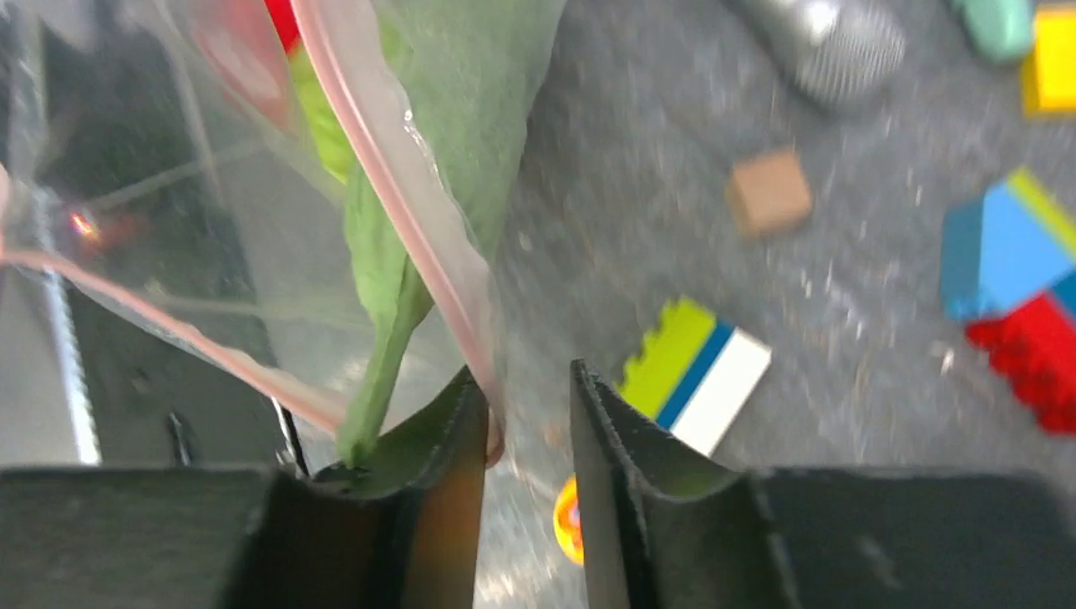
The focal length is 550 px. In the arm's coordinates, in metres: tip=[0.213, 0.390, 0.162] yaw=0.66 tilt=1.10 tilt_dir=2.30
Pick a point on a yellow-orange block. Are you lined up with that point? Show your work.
Yellow-orange block: at (1047, 75)
Spot straight below the gripper: (567, 393)
Error right in the image ≈ 0.240 m
Error up in the image ≈ 0.152 m
Image right, in the arm's axes = (cos(yaw), sin(yaw)) = (cos(0.66), sin(0.66)) = (0.790, 0.613)
Image up, in the arm's axes = (-sin(yaw), cos(yaw)) = (-0.613, 0.790)
Move = error right × image right + error up × image up = 0.240 × (0.790, 0.613) + 0.152 × (-0.613, 0.790) = (0.096, 0.267) m
Goal = tip + move = (0.213, 0.390) + (0.096, 0.267) = (0.309, 0.657) m
Distance to move = √(0.096² + 0.267²) = 0.284 m
Lined up (within 0.02 m)? 0.284 ≥ 0.02, so no
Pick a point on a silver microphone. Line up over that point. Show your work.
Silver microphone: at (835, 38)
Spot straight below the gripper: (567, 393)
Error right in the image ≈ 0.131 m
Error up in the image ≈ 0.161 m
Image right, in the arm's axes = (cos(yaw), sin(yaw)) = (cos(0.66), sin(0.66)) = (0.790, 0.613)
Image up, in the arm's axes = (-sin(yaw), cos(yaw)) = (-0.613, 0.790)
Move = error right × image right + error up × image up = 0.131 × (0.790, 0.613) + 0.161 × (-0.613, 0.790) = (0.005, 0.207) m
Goal = tip + move = (0.213, 0.390) + (0.005, 0.207) = (0.218, 0.597) m
Distance to move = √(0.005² + 0.207²) = 0.207 m
Already lined up (within 0.02 m)? 0.207 ≥ 0.02, so no
